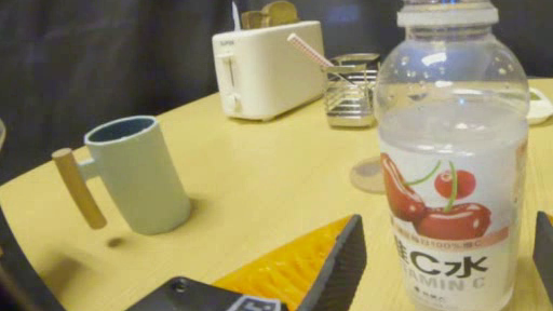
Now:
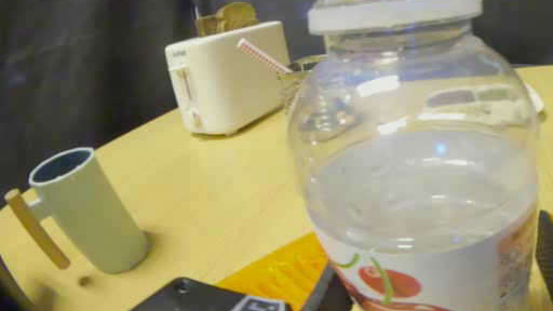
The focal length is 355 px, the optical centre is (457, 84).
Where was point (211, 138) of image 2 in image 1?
[247, 123]
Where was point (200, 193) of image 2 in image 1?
[238, 169]
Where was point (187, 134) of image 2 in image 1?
[224, 118]
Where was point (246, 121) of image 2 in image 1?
[285, 109]
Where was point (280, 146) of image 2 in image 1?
[316, 132]
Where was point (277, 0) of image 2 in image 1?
[311, 1]
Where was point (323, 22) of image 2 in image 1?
[406, 20]
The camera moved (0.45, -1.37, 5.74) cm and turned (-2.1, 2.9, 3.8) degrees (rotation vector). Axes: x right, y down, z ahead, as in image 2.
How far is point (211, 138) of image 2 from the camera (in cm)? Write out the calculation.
In image 1: (247, 123)
Lens distortion: too large to triangulate
Depth by eye ≈ 43.4 cm
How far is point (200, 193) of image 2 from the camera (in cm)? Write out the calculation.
In image 1: (238, 169)
Lens distortion: too large to triangulate
Depth by eye ≈ 29.3 cm
